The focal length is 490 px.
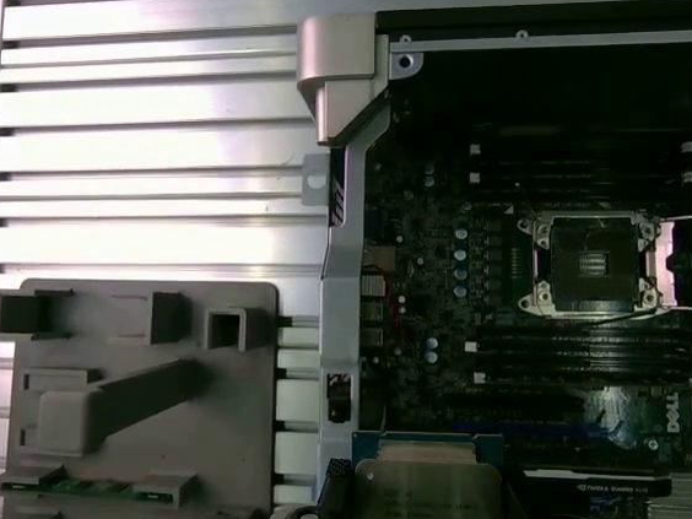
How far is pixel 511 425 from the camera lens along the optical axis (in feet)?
1.06

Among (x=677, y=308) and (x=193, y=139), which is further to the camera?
(x=193, y=139)

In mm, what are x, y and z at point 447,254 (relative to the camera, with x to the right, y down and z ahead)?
(71, -3, 341)

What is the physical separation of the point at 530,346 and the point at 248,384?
206mm

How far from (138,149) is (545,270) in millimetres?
333

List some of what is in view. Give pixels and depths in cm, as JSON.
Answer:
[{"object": "cpu", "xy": [436, 501], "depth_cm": 14.0}]

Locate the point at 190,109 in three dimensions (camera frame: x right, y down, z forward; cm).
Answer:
(-12.7, -12.3, 39.9)

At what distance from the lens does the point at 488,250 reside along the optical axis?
332 millimetres

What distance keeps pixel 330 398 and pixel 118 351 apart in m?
0.26

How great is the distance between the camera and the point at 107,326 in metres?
0.39

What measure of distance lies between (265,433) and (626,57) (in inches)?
12.83

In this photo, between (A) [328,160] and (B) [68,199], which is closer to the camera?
(A) [328,160]

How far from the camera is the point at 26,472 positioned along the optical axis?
14.60 inches

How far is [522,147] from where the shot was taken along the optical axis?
0.33 meters

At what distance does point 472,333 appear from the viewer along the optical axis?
13.09 inches

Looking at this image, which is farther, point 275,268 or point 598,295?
point 275,268

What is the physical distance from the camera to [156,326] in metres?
0.35

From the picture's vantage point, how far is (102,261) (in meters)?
0.40
